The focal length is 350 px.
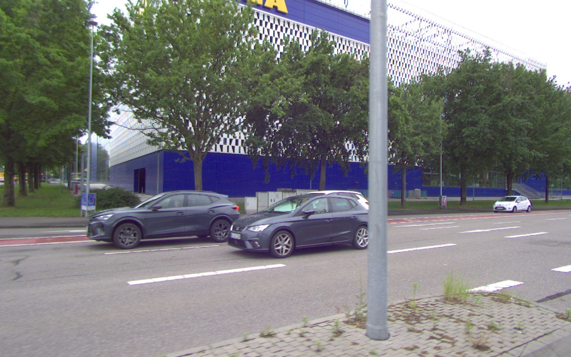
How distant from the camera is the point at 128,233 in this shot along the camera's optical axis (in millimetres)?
9180

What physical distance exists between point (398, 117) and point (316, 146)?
21.2 feet

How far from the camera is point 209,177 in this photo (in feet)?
124

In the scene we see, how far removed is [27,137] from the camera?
19.3 m

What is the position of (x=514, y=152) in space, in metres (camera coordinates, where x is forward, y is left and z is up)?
(36.00, -22.83, 2.48)

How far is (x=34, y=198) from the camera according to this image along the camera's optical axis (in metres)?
27.7

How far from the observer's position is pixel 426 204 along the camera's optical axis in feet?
116

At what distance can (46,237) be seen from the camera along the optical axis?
35.0 feet

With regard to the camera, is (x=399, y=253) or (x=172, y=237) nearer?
(x=399, y=253)

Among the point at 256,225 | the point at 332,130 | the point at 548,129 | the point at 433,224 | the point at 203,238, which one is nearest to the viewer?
the point at 256,225

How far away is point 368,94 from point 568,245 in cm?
943

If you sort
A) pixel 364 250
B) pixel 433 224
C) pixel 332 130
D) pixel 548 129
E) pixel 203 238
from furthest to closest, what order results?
pixel 548 129
pixel 332 130
pixel 433 224
pixel 203 238
pixel 364 250

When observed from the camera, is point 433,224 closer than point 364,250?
No

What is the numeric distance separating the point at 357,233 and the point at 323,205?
1.15 metres

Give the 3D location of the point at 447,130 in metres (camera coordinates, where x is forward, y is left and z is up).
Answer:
(37.64, -16.96, 4.86)

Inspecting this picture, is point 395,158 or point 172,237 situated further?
point 395,158

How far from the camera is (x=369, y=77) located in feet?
10.1

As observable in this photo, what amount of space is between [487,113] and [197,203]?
34.6m

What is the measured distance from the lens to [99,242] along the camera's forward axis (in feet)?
32.3

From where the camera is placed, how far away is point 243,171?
1577 inches

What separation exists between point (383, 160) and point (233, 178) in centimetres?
3687

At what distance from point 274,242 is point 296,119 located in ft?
54.0

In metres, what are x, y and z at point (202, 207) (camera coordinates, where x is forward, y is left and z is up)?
(10.42, 2.49, -0.83)
